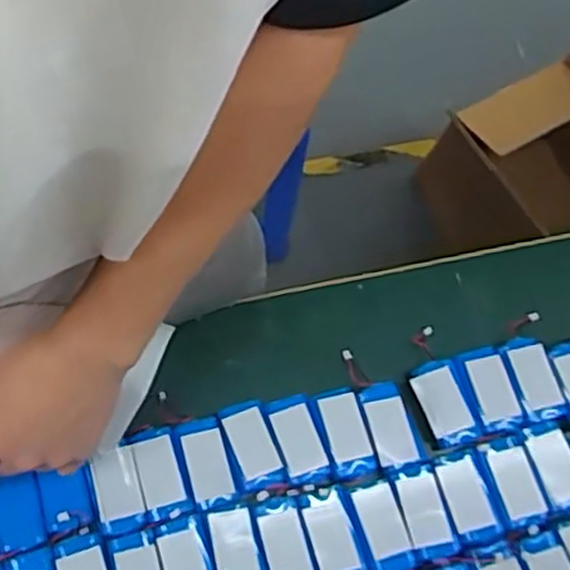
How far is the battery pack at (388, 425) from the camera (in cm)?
59.0
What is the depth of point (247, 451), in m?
0.579
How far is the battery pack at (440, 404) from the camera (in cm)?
59.8
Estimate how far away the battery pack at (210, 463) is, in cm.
57.6
